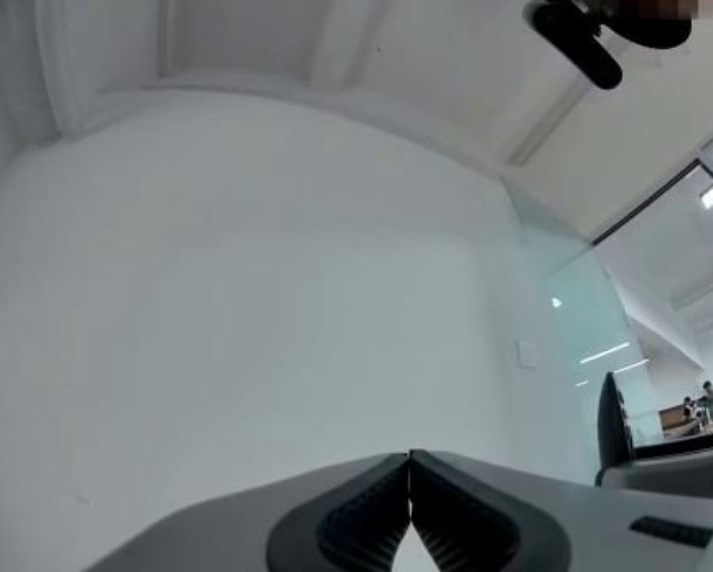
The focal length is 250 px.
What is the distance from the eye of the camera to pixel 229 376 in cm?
36.6

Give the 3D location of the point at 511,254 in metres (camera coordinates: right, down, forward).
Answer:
(0.545, -0.132, 0.793)

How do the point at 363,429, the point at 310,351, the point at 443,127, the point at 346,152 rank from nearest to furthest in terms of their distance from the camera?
the point at 363,429 → the point at 310,351 → the point at 346,152 → the point at 443,127

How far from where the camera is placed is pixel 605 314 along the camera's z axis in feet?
2.71

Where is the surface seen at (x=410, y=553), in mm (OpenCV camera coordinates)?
(68, 430, 257)

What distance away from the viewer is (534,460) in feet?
1.28

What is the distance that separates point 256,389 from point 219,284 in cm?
20.3

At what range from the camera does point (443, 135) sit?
1387mm

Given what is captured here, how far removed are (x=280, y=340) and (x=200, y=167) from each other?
511 mm

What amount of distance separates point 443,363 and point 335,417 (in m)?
0.25

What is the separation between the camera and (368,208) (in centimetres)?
66.8

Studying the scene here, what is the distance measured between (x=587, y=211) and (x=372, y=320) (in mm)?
1713

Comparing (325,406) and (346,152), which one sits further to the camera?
(346,152)

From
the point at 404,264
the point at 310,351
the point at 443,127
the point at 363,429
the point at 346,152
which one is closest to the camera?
the point at 363,429

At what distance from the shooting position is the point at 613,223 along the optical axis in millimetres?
976

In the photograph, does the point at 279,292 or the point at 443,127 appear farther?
the point at 443,127

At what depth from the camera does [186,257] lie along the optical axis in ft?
1.49

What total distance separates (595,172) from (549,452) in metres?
1.79

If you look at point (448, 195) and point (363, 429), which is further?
point (448, 195)

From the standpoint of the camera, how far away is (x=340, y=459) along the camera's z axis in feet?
1.10

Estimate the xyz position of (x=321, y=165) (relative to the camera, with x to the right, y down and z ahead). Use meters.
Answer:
(-0.106, -0.349, 0.719)

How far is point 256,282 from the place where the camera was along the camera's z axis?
0.47 m

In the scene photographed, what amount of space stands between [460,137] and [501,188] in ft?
2.16
